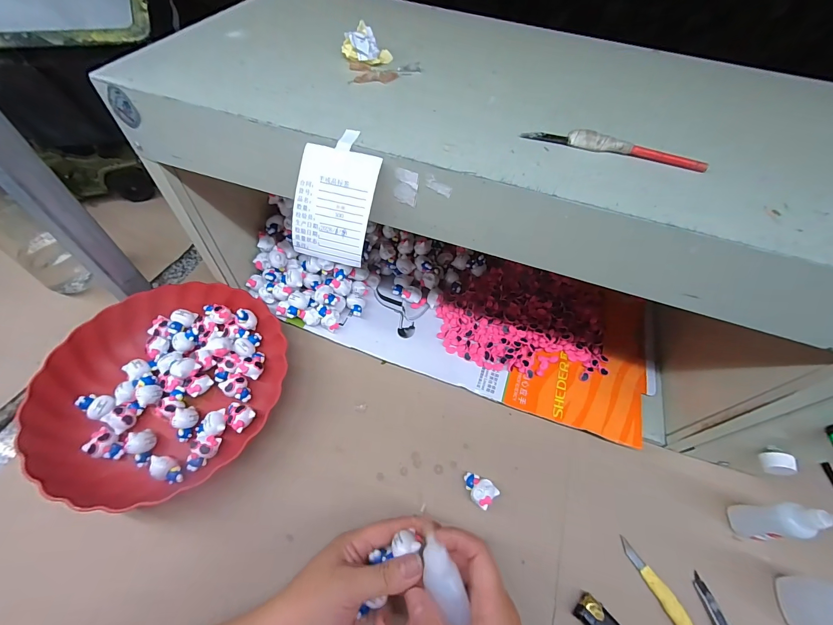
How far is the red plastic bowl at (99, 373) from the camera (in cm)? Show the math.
Opposite edges: (25, 392), (281, 392)
Real size ≈ 28.6 cm
Size in the image = 281 − 25 = 256 px
Focal length ≈ 350 px
Depth = focal length × real size / size in the image = 350 × 28.6 / 256 = 39.1 cm
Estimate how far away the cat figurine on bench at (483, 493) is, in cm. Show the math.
Opposite edges: (463, 475), (494, 500)
Real size ≈ 4.1 cm
Size in the image = √((494 − 463)² + (500 − 475)²) = 40 px
Depth = focal length × real size / size in the image = 350 × 4.1 / 40 = 35.9 cm
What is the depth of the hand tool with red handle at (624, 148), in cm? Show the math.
Opposite edges: (523, 132), (707, 169)
Real size ≈ 12.7 cm
Size in the image = √((707 − 523)² + (169 − 132)²) = 188 px
Depth = focal length × real size / size in the image = 350 × 12.7 / 188 = 23.6 cm
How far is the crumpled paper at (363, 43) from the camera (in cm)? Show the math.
Opposite edges: (359, 20), (391, 61)
Real size ≈ 4.2 cm
Size in the image = √((391 − 359)² + (61 − 20)²) = 52 px
Depth = focal length × real size / size in the image = 350 × 4.2 / 52 = 28.3 cm
